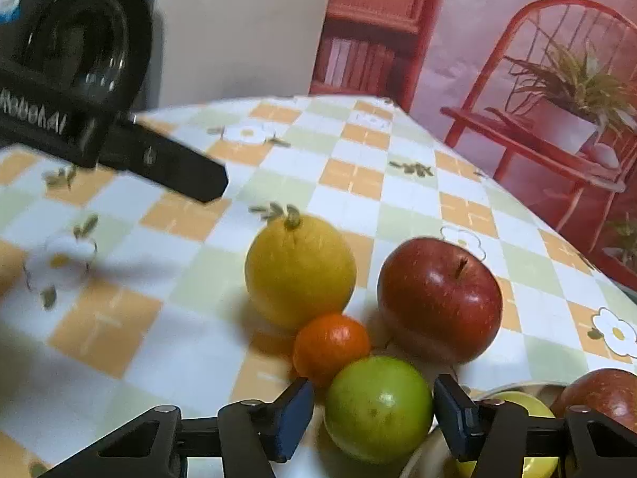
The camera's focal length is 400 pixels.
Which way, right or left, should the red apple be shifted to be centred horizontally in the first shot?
left
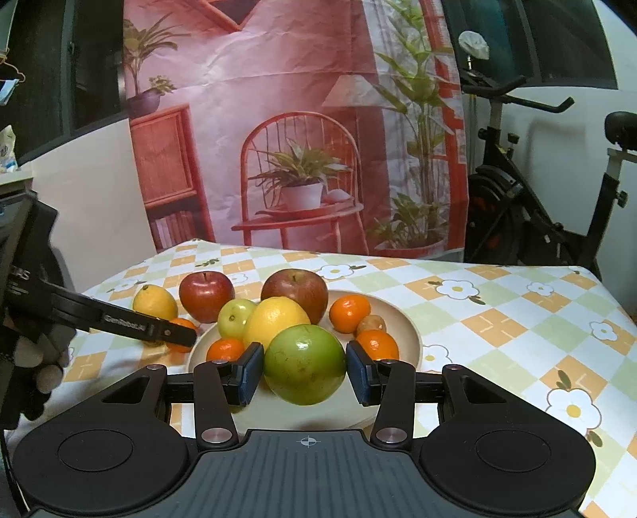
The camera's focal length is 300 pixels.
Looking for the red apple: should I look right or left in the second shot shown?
left
